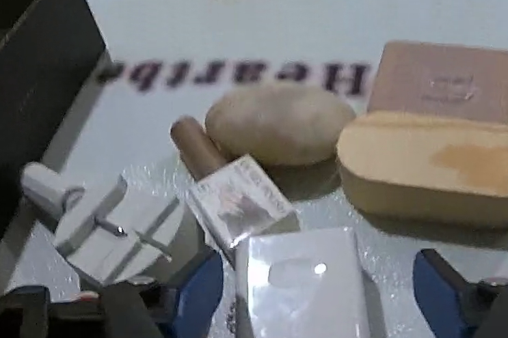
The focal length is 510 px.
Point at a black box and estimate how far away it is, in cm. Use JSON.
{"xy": [20, 42], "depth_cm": 23.5}
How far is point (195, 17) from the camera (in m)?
0.34
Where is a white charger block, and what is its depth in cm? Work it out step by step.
Position in the image: (301, 317)
Endpoints: (237, 312), (365, 302)
Span in pixels = √((365 − 237)² + (312 − 302)²) = 128 px
Actual span ≈ 4.2 cm
Depth = focal length × actual span / span in pixels = 510 × 4.2 / 128 = 16.7 cm
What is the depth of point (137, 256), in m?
0.18
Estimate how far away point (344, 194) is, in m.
0.22
